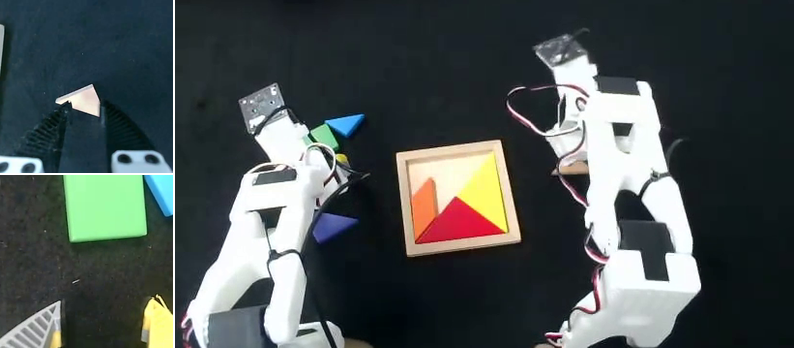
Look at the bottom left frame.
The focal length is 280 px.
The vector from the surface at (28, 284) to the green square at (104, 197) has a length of 2.1 inches.
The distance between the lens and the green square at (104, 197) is 5.1 inches.
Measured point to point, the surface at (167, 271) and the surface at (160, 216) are 1.1 inches apart.
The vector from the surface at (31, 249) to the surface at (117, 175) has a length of 2.1 inches.
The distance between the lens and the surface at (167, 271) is 5.7 inches.
